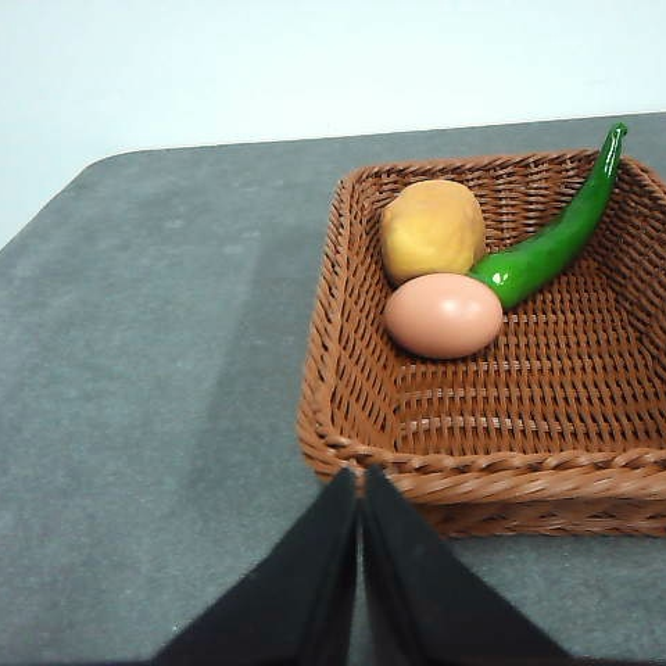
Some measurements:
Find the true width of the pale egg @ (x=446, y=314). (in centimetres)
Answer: About 6 cm across.
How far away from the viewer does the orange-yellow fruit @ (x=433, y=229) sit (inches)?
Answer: 14 in, roughly.
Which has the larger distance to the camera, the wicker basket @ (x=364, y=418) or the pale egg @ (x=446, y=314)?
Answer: The pale egg is further away.
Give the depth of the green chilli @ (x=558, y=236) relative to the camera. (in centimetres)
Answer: 37 cm from the camera.
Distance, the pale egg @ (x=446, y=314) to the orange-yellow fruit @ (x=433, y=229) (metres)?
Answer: It's about 0.06 m.
